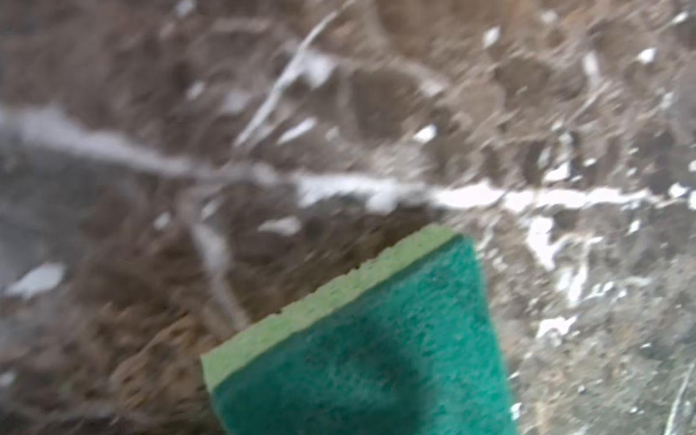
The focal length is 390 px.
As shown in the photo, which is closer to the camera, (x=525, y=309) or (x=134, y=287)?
(x=134, y=287)

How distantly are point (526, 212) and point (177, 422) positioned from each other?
0.383 ft

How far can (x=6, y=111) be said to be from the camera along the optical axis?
71mm

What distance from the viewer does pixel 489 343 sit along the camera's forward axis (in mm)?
105

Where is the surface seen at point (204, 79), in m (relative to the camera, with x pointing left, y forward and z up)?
(0.029, 0.083, 0.026)

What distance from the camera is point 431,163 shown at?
0.363 feet

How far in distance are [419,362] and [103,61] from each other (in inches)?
3.51

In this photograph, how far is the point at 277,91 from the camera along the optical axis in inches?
3.53

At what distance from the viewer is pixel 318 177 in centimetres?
9.7

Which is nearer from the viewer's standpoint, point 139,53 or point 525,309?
point 139,53

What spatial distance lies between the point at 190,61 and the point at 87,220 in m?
0.036

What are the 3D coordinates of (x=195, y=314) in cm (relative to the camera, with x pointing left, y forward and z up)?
(3.5, 9.0, -2.1)

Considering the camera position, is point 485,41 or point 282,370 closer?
point 282,370

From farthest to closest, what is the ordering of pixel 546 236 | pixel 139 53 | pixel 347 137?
pixel 546 236, pixel 347 137, pixel 139 53

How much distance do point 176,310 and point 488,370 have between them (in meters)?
0.082

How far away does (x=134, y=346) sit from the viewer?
0.279 feet

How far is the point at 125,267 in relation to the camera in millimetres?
82

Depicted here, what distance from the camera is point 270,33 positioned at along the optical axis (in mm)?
87

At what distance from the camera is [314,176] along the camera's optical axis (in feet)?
0.318

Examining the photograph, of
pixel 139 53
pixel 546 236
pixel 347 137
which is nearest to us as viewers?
pixel 139 53

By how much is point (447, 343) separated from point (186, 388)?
2.52 inches

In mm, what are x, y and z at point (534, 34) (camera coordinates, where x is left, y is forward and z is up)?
(-54, 118, 49)

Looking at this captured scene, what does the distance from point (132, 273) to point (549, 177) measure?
0.125 m
